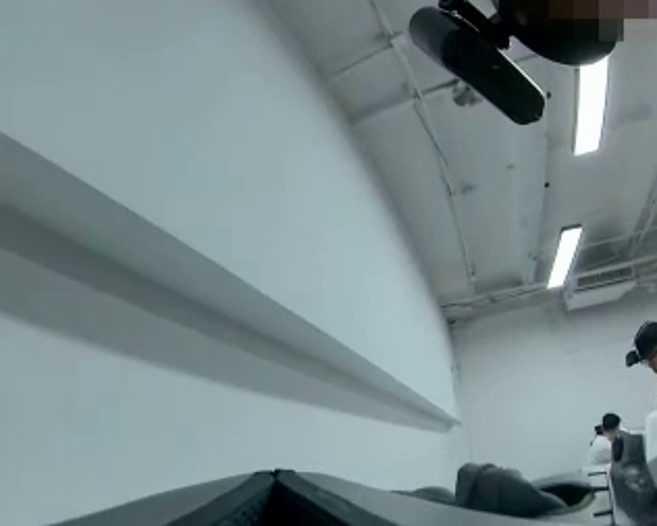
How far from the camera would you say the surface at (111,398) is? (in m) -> 0.36 metres
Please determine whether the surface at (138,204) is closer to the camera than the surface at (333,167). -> yes
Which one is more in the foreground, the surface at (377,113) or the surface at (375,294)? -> the surface at (375,294)
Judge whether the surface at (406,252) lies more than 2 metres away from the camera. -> yes
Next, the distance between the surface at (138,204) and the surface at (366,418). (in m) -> 1.20 metres
